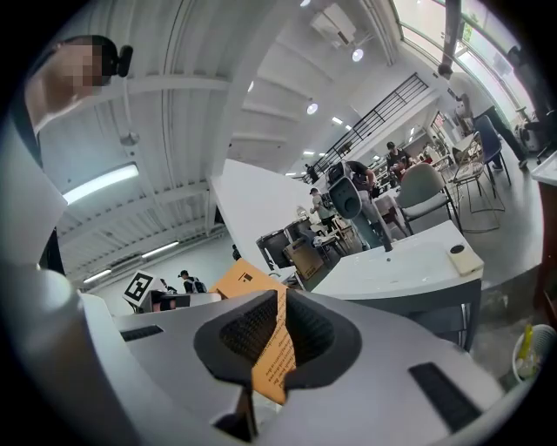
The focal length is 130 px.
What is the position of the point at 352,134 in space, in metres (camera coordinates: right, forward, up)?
(3.214, 4.970, 3.896)

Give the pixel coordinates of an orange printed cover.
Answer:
(276,354)

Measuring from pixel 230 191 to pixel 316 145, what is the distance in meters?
5.463

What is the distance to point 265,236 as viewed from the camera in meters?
2.447

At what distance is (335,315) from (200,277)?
15.579ft

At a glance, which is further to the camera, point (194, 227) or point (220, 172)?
point (194, 227)

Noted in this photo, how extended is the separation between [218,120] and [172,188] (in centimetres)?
162.2

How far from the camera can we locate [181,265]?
350.1 cm

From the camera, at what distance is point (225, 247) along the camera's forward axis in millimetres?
4317

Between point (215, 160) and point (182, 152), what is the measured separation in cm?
52.9

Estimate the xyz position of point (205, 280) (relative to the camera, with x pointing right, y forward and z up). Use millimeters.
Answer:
(-2426, 3603, -1934)

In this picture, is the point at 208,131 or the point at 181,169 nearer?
the point at 208,131

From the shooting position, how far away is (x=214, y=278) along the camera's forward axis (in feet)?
12.254

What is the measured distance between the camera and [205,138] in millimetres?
1615

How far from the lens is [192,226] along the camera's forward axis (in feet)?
11.218

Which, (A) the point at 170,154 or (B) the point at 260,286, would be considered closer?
(B) the point at 260,286

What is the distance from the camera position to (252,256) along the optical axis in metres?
2.318

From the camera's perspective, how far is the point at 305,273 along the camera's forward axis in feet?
7.413
